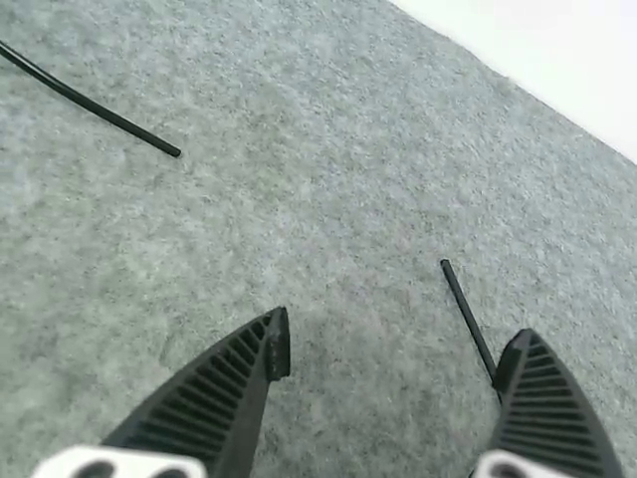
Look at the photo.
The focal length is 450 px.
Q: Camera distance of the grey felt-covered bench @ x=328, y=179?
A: That's 24.2 centimetres.
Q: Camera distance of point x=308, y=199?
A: That's 22.9 centimetres.
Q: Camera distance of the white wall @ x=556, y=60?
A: That's 37.6 centimetres.
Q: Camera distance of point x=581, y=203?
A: That's 34.2 centimetres.
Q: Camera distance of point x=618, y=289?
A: That's 31.3 centimetres.
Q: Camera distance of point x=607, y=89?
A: That's 38.5 centimetres.
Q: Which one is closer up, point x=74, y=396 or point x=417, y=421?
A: The nearer one is point x=74, y=396.
